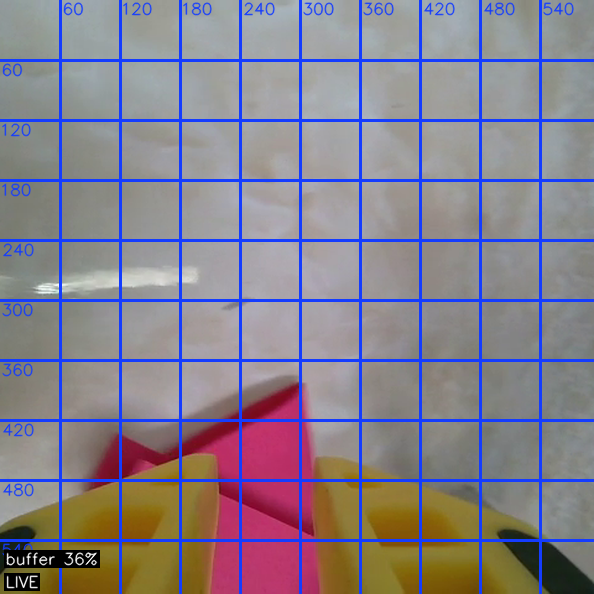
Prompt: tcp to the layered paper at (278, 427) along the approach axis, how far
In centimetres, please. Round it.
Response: 6 cm

